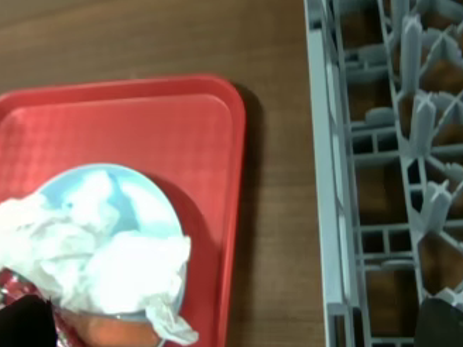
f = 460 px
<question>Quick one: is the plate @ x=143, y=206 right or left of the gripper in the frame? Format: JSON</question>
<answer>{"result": "left"}</answer>
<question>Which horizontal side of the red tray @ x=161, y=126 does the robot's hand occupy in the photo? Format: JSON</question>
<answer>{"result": "right"}</answer>
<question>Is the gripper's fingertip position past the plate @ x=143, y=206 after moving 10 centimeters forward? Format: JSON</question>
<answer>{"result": false}</answer>
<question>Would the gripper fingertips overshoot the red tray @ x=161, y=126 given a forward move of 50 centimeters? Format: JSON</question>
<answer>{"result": true}</answer>
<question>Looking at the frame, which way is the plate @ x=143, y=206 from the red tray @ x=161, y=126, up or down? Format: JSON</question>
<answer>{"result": "down"}</answer>
